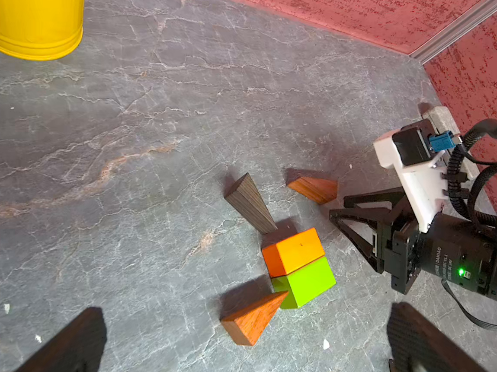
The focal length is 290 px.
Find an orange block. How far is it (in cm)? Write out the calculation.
Location: (286, 256)
Edge pixels: (266, 265), (320, 242)
Apparent size = √((320 − 266)² + (265 − 242)²) = 59 px
Physical size ≈ 6.5 cm
Distance = focal length × physical size / apparent size = 290 × 6.5 / 59 = 31.9 cm
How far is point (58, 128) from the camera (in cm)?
26.4
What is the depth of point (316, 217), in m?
0.38
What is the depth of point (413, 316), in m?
0.08
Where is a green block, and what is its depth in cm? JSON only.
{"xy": [309, 281], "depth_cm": 30.1}
